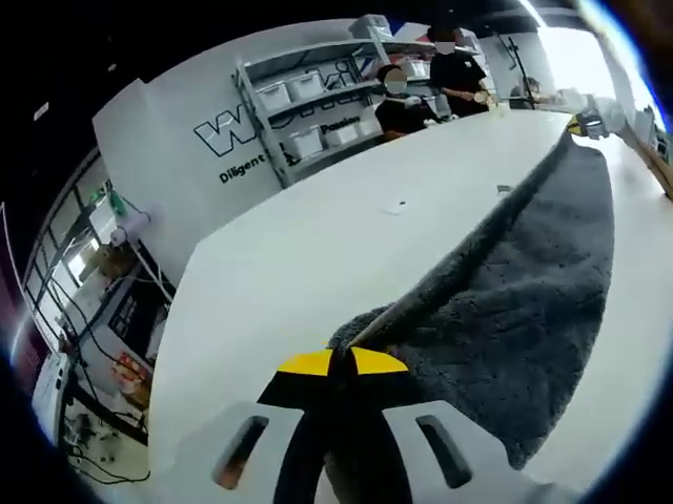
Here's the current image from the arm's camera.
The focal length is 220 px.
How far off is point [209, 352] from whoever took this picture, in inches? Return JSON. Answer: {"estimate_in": 8.6}
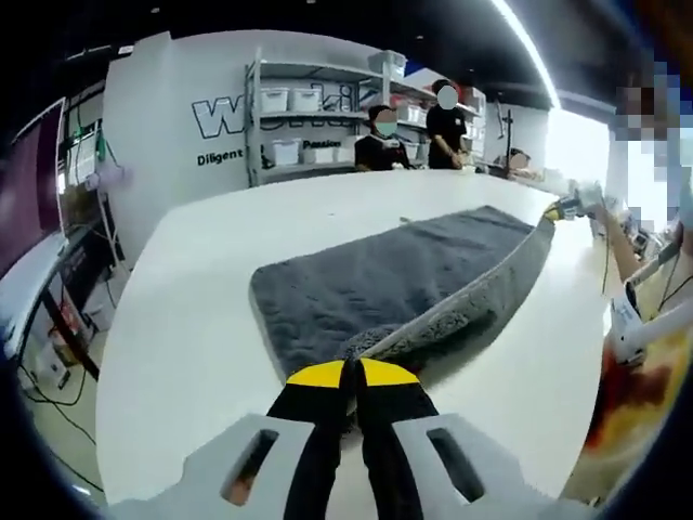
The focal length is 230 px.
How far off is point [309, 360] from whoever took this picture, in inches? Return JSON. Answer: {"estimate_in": 7.1}
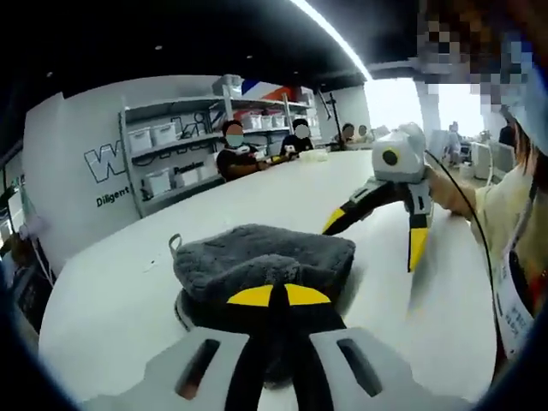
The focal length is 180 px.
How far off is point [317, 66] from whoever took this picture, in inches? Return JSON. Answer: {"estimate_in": 127.9}
